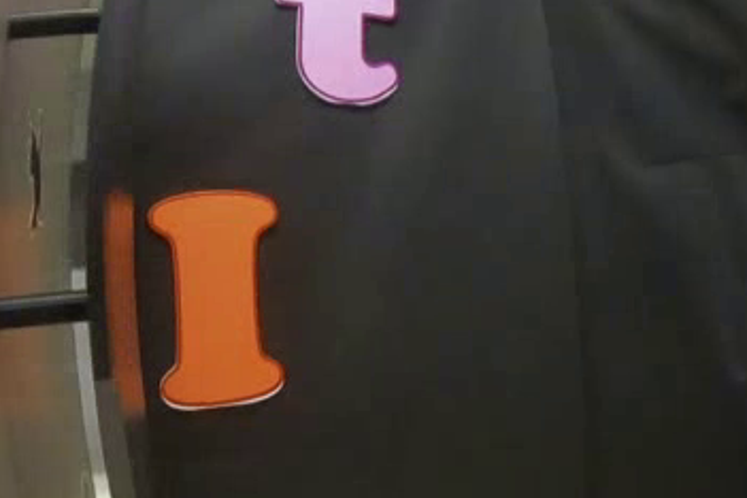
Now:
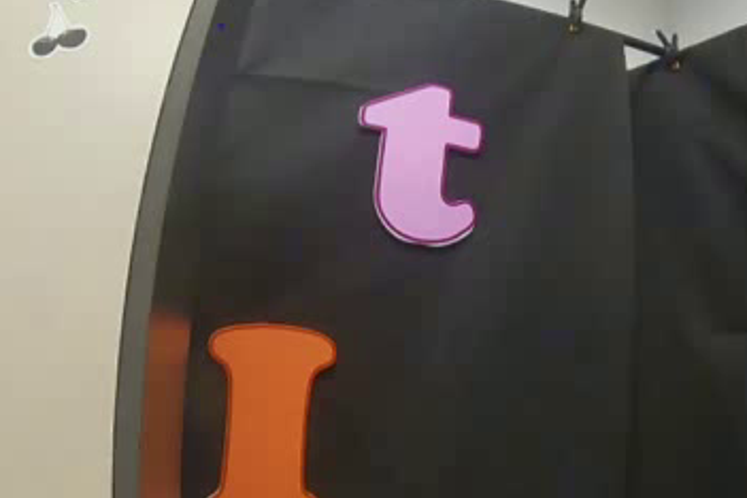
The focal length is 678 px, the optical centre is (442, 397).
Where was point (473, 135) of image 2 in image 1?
[387, 4]
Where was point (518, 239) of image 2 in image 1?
[441, 94]
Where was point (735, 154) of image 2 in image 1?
[646, 5]
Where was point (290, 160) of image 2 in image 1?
[211, 40]
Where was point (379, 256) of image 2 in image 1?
[308, 119]
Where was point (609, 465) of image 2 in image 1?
[558, 308]
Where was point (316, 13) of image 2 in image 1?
out of view
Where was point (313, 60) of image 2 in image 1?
out of view
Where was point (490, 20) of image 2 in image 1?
out of view
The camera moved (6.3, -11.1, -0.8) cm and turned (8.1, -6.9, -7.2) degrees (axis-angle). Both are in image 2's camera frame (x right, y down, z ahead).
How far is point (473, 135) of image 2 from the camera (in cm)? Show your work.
In image 1: (387, 4)
Lens distortion: too large to triangulate
Depth by eye ≈ 112.2 cm
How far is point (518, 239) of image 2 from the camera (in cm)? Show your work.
In image 1: (441, 94)
Lens distortion: too large to triangulate
Depth by eye ≈ 113.9 cm
